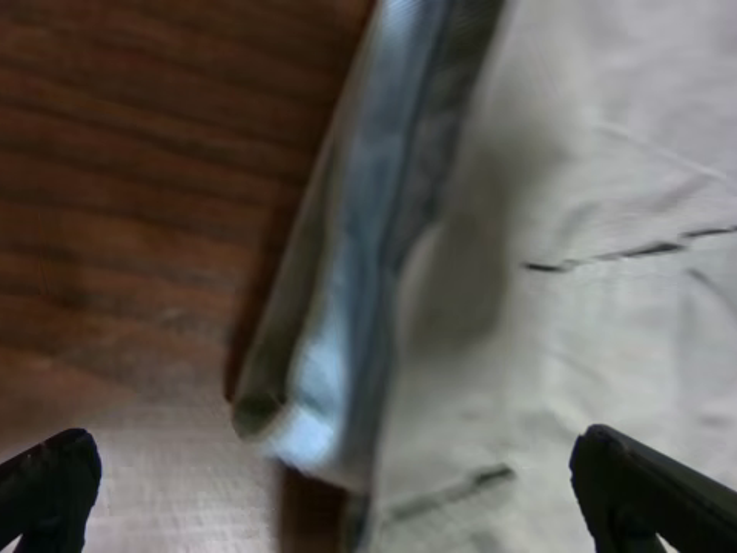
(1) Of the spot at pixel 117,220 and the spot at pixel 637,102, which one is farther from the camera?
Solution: The spot at pixel 637,102, by depth.
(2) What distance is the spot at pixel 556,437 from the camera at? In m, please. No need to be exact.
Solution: It's 0.19m away.
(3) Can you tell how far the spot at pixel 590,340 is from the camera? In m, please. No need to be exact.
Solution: Approximately 0.19m.
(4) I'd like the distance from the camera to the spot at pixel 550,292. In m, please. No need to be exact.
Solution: Its depth is about 0.18m.
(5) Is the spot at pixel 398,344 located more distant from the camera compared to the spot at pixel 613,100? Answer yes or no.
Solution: No
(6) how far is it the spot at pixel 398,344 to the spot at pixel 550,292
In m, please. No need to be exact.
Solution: That's roughly 0.06m.
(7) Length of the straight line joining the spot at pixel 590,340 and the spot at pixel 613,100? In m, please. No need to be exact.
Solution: ~0.09m
